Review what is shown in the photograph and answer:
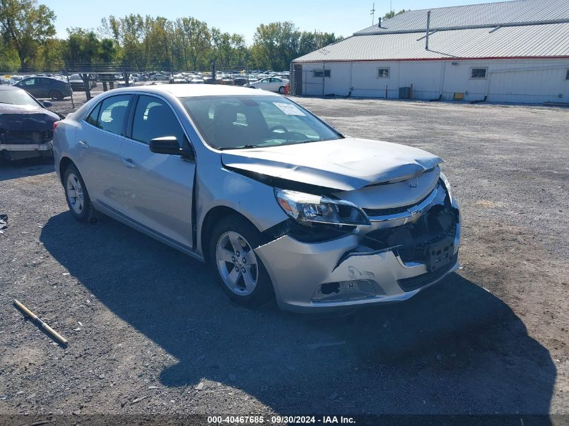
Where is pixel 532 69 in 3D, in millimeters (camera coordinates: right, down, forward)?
(15782, -9134, 29609)

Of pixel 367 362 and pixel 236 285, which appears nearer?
pixel 367 362

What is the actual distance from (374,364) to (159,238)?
7.94 feet

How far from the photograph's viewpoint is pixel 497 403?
2736 millimetres

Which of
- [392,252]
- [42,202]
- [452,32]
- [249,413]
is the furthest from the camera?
[452,32]

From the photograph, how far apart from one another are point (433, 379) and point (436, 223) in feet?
4.03

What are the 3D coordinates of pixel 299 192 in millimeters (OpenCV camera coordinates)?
(110, -143, 3295)

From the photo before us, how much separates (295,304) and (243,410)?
0.85 meters

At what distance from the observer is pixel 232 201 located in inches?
139

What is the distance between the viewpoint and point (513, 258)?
15.7 ft

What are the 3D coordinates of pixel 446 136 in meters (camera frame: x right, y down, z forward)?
(4.86, -2.31, 13.97)

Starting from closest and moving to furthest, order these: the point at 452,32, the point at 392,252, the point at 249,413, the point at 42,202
the point at 249,413, the point at 392,252, the point at 42,202, the point at 452,32

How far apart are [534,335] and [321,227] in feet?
5.89

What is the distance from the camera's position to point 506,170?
29.4 ft

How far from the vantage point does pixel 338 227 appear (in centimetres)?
318

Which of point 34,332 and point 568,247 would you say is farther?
point 568,247

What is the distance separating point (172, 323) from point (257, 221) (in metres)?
1.10

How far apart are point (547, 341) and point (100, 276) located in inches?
151

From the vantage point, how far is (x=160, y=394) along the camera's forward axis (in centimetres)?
287

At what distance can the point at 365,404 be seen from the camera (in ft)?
9.01

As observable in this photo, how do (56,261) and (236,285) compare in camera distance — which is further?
(56,261)

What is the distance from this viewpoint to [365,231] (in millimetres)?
3195

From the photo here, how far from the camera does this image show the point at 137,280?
4.38 metres
